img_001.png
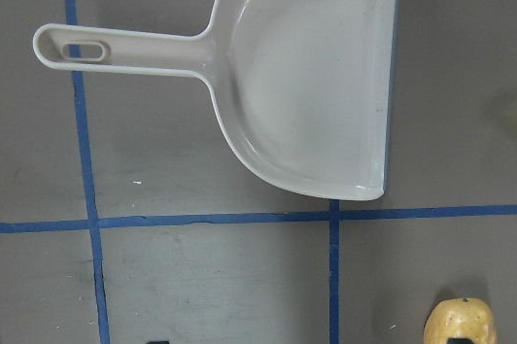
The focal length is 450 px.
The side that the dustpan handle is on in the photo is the left.
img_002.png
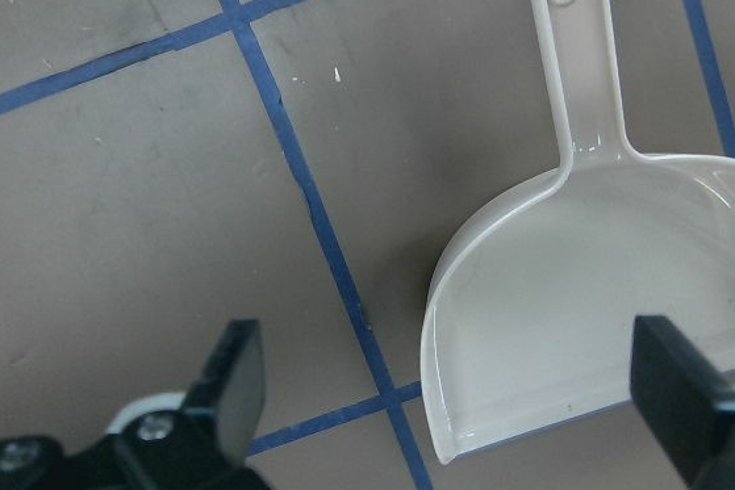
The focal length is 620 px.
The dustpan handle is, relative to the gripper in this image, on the right.
